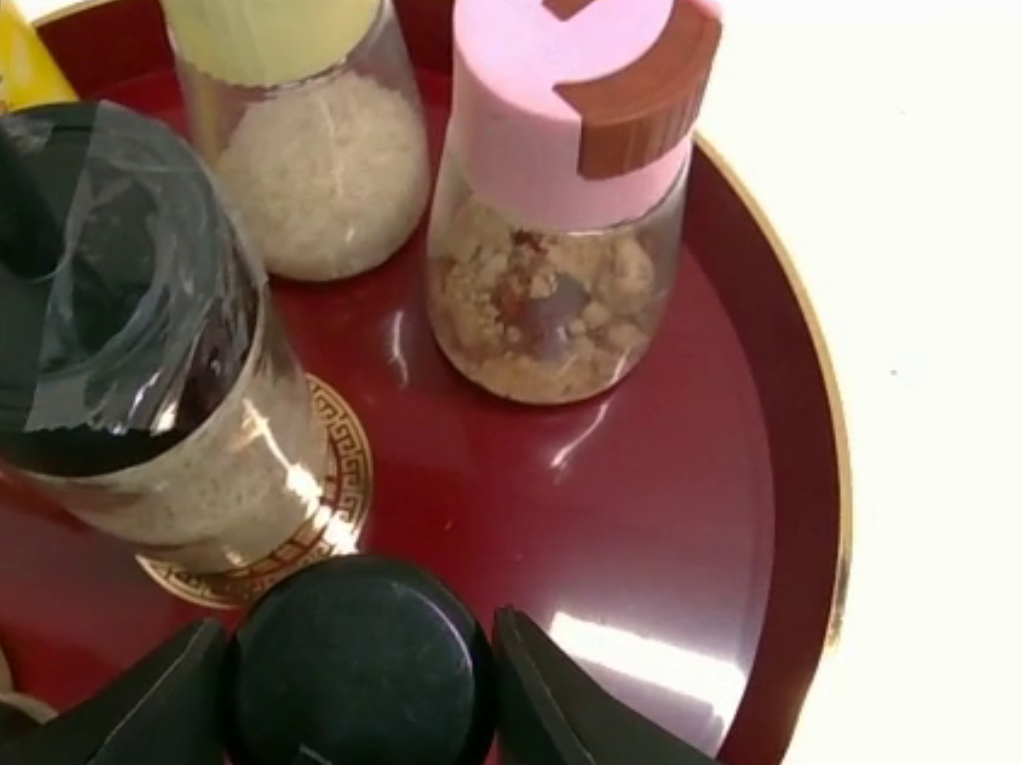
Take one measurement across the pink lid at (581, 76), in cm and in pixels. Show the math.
Real size ≈ 4.2 cm
Edge pixels: (456, 70), (703, 82)
Size in pixels = √((703 - 456)² + (82 - 70)²) = 247 px
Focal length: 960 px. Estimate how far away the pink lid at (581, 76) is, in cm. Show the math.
Distance from the camera = focal length × real size / size in pixels = 960 × 4.2 / 247 = 16.3 cm
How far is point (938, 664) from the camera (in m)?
0.24
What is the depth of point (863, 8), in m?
0.29
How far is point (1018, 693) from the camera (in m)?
0.23
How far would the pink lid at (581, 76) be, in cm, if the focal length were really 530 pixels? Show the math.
Distance from the camera = focal length × real size / size in pixels = 530 × 4.2 / 247 = 9.0 cm
